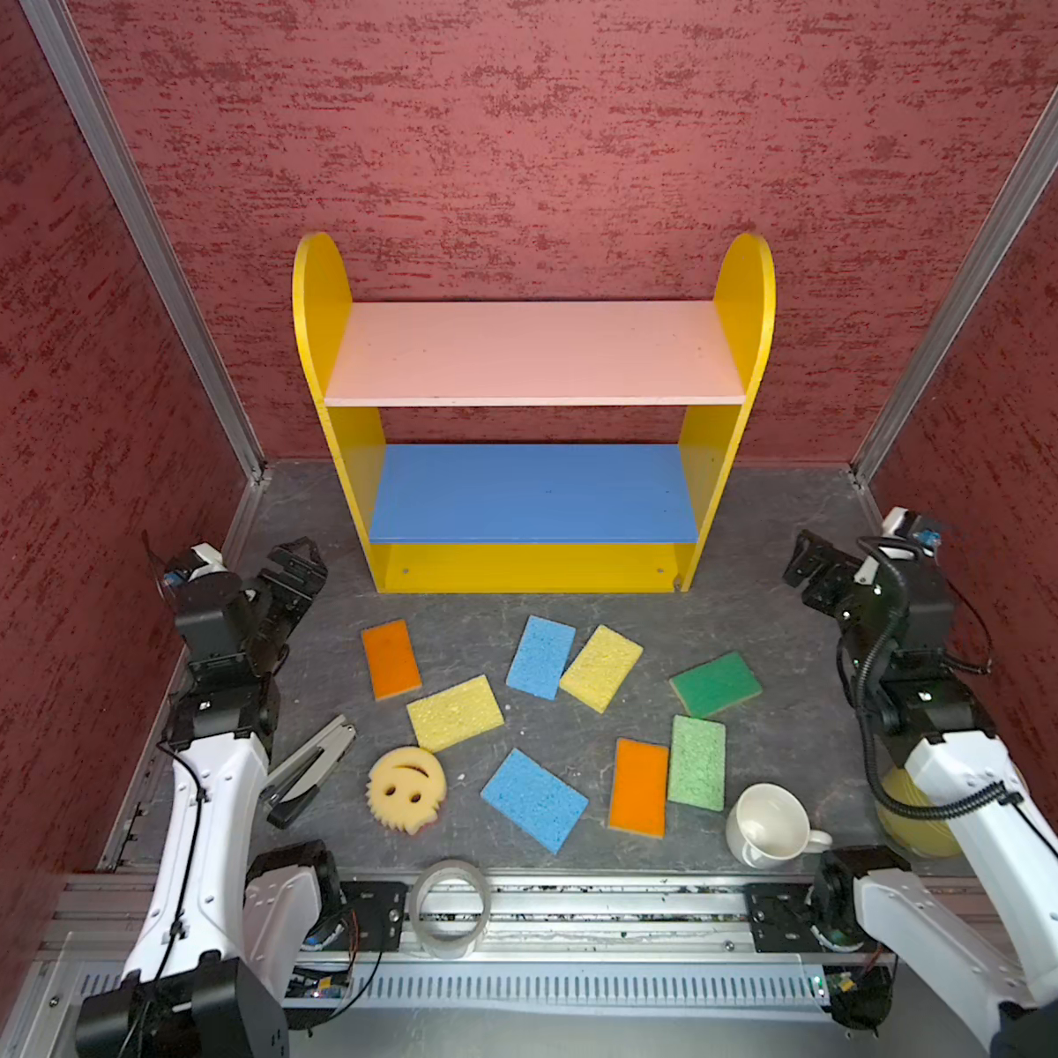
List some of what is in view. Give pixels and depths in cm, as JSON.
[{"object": "yellow smiley face sponge", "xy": [410, 777], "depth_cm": 82.7}, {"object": "white ceramic mug", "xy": [765, 822], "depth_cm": 81.7}, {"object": "orange sponge", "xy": [639, 778], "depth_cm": 85.0}]
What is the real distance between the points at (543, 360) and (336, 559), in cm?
53.5
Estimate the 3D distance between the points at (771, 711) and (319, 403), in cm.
74.7
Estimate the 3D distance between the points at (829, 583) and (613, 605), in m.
0.398
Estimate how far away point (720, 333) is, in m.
0.826
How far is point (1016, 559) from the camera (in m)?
0.892
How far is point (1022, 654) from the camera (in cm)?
87.5
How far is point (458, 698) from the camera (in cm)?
91.7
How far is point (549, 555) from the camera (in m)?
1.094
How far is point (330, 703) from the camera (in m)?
0.927
